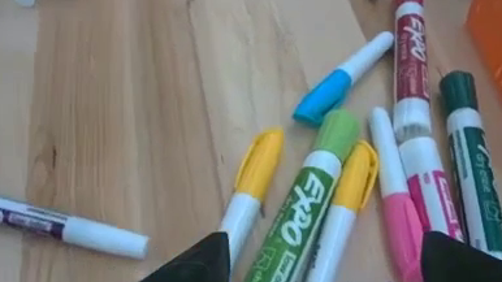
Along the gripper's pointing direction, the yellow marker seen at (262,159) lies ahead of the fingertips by 7.7 cm.
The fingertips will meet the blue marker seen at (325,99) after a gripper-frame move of 0.9 cm right, 1.7 cm up and 10.9 cm forward.
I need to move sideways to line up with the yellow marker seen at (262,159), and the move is 2.1 cm left.
